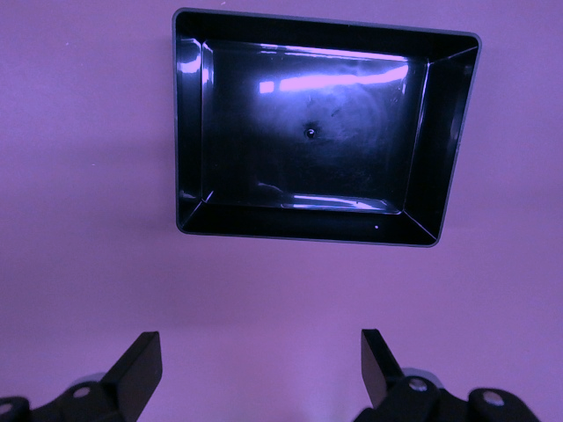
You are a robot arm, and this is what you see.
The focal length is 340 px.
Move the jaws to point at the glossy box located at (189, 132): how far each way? About 10.3cm left and 12.8cm up.
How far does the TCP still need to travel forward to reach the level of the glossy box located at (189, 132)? About 27.5cm along the axis.
